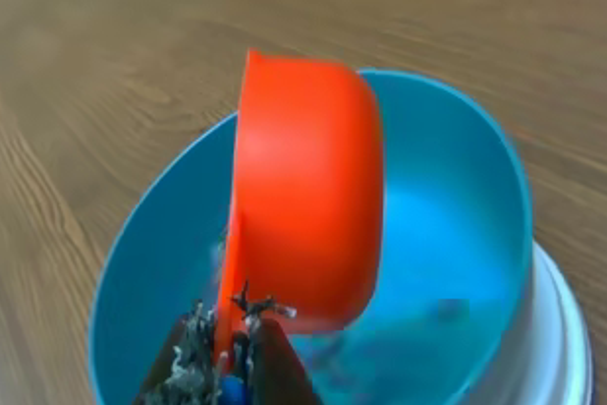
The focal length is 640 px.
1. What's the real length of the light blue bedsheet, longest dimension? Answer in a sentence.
This photo doesn't show any light blue bedsheet.
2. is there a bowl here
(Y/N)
Y.
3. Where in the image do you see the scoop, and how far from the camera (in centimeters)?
307,189, 12.0 centimetres
